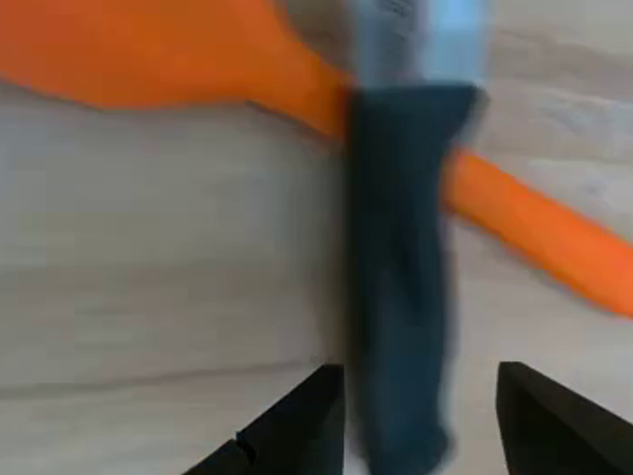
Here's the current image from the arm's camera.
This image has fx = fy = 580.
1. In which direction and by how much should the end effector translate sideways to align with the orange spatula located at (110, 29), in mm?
left 43 millimeters
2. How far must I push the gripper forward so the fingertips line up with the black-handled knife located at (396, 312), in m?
0.012 meters
